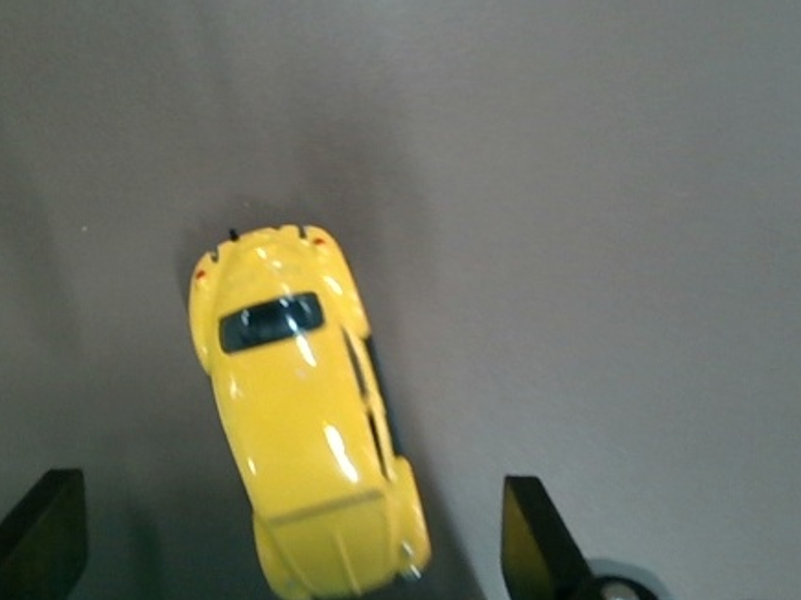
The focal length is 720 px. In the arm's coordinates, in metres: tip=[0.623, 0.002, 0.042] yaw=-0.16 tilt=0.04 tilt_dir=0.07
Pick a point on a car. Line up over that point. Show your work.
Car: pixel (302, 416)
Going straight down, the gripper lands at: (300, 472)
Gap right in the picture ≈ 0.001 m
Gap up in the picture ≈ 0.012 m
Picture right, in the arm's axes = (cos(yaw), sin(yaw)) = (cos(-0.16), sin(-0.16)) = (0.987, -0.159)
Picture up, in the arm's axes = (-sin(yaw), cos(yaw)) = (0.159, 0.987)
Move = gap right × picture right + gap up × picture up = 0.001 × (0.987, -0.159) + 0.012 × (0.159, 0.987) = (0.003, 0.012) m
Goal = tip + move = (0.623, 0.002) + (0.003, 0.012) = (0.626, 0.014) m
Distance to move = √(0.003² + 0.012²) = 0.012 m
Lined up before moving (within 0.02 m)? 0.012 < 0.02, so yes
